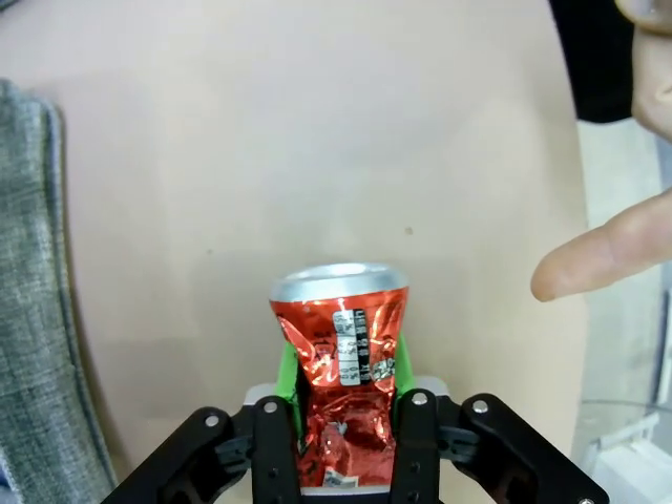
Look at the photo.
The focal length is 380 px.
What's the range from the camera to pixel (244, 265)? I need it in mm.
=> 159 mm
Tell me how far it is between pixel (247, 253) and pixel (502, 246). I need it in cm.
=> 11.2 cm
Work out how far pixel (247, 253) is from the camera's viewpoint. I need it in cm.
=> 15.9 cm
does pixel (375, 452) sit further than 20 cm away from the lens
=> nope
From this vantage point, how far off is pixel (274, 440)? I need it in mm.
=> 89 mm
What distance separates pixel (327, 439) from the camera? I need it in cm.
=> 10.9 cm
